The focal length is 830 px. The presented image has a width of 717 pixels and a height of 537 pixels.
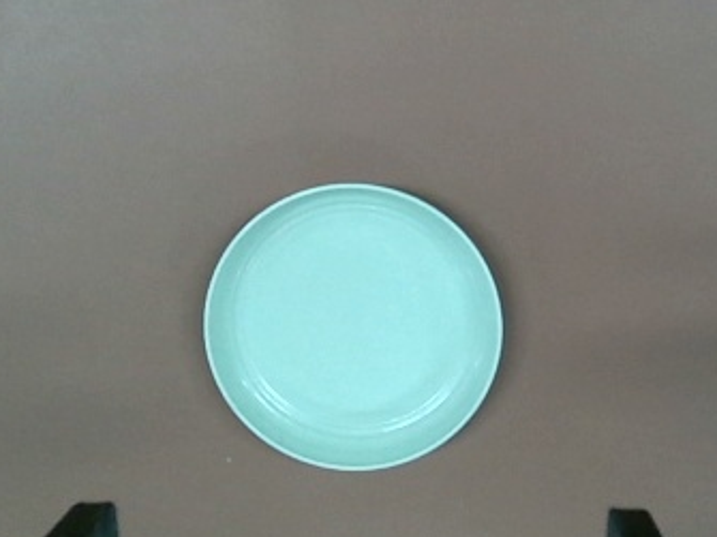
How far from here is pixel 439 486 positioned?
1.980ft

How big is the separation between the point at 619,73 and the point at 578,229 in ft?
0.349

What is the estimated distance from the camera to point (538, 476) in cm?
59.3

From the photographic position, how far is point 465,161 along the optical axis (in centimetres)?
54.7

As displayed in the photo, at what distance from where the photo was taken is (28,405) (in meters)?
0.622

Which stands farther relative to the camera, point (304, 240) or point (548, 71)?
point (304, 240)

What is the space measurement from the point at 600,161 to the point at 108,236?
0.339 meters

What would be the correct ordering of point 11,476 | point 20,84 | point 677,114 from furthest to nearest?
point 11,476 → point 20,84 → point 677,114

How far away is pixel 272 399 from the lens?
23.26 inches

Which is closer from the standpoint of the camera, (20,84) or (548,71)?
(548,71)

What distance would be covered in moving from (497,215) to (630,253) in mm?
94

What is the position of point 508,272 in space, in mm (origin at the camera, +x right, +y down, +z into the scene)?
(103, 3, 561)

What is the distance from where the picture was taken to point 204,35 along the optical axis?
545mm

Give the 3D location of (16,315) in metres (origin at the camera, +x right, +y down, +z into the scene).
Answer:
(-0.240, 0.032, 0.606)

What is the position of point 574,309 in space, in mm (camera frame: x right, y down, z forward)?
(149, 28, 562)

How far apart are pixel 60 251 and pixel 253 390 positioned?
0.541 ft

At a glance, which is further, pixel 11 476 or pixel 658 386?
pixel 11 476

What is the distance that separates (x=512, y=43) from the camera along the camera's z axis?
52.5 centimetres

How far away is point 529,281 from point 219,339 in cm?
21.4

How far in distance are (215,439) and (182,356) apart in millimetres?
66

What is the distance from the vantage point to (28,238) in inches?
23.29

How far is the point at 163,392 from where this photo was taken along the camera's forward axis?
0.609 m

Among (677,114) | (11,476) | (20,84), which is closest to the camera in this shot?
(677,114)
